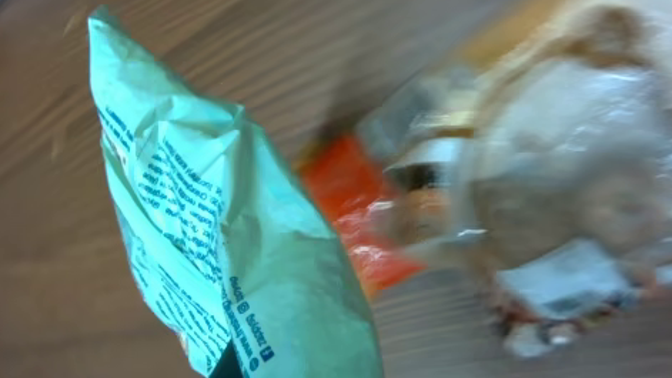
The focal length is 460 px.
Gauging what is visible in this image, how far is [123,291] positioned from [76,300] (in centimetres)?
5.4

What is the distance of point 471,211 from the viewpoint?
22.6 centimetres

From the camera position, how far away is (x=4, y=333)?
1.310ft

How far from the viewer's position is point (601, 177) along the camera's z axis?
0.205 meters

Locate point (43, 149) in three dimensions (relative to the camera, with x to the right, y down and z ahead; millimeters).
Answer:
(-240, -33, 354)

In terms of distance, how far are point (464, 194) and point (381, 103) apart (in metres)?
0.063

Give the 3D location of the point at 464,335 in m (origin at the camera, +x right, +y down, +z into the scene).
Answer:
(0.072, 0.084, 0.274)

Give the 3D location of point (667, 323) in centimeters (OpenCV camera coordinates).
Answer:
(16.0, 6.5, 24.4)

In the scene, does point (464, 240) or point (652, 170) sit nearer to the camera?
point (652, 170)

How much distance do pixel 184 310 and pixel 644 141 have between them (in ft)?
0.620

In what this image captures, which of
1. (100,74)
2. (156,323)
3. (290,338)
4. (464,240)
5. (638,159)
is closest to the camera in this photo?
(290,338)

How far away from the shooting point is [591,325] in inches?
9.99

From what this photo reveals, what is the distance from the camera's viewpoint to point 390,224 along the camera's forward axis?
0.241m

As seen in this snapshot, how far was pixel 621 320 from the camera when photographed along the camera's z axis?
25.0 cm

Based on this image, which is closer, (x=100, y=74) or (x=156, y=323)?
(x=100, y=74)

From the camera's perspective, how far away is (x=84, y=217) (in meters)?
0.350

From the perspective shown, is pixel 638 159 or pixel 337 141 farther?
pixel 337 141

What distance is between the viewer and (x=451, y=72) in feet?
0.749

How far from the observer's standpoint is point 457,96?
8.86 inches

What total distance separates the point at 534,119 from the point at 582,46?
35 mm

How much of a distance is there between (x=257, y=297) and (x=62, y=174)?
35.1cm

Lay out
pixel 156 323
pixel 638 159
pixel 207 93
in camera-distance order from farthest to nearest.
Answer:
pixel 156 323
pixel 207 93
pixel 638 159

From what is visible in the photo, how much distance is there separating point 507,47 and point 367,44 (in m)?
0.080
